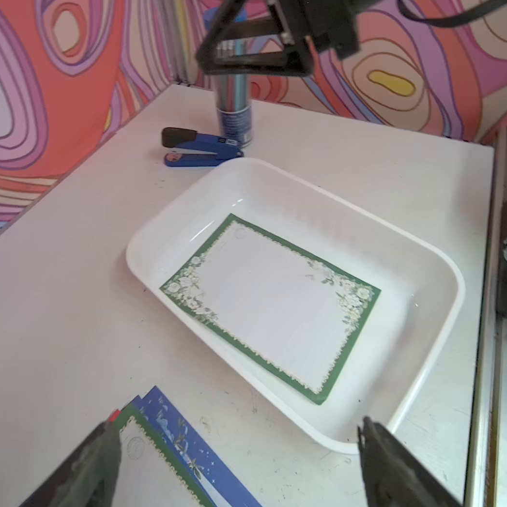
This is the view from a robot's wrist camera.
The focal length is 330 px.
1. how far the green-bordered stationery paper sheet near <285, 306> from gripper fingers
Distance from the fingertips to the green-bordered stationery paper sheet near <285, 306>: 33.0 centimetres.
